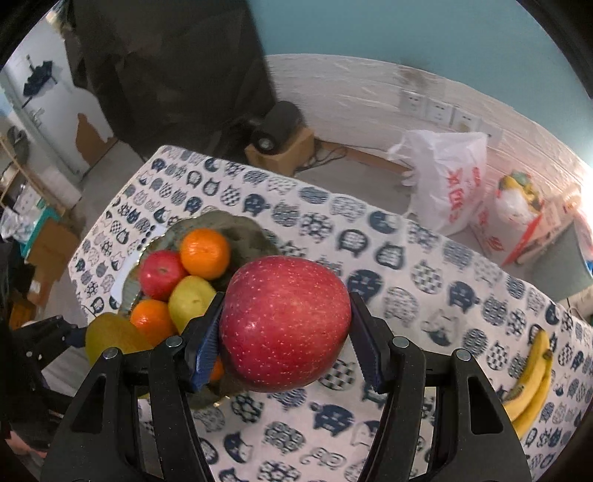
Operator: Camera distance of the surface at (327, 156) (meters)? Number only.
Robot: 0.891
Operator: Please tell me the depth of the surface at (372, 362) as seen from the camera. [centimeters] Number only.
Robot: 7.0
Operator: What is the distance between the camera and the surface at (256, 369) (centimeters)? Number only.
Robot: 8.1
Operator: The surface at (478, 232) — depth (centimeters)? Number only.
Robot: 53.2
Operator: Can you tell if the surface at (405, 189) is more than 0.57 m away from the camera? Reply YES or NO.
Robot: YES.
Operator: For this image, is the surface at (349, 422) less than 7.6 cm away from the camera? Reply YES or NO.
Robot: NO.
